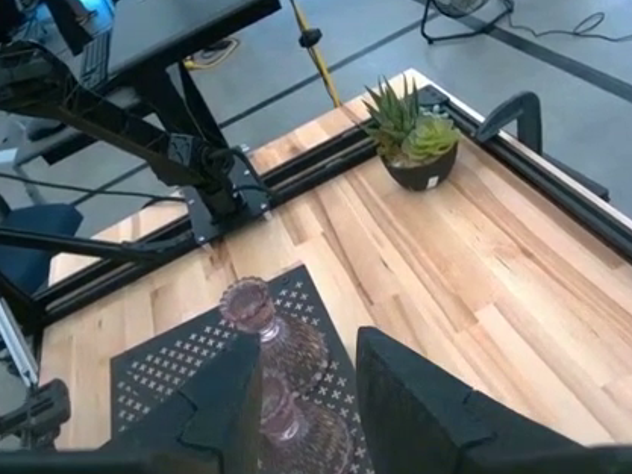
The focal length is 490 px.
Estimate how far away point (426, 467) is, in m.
0.07
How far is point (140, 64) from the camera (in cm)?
112.3
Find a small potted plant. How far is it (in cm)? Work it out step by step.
Location: (412, 132)
Opposite edges: (379, 85), (442, 179)
Apparent size = √((442 - 379)² + (179 - 85)²) = 113 px
Physical size ≈ 15.3 cm
Distance = focal length · physical size / apparent size = 490 · 15.3 / 113 = 66.3 cm
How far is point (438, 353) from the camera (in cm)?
51.1
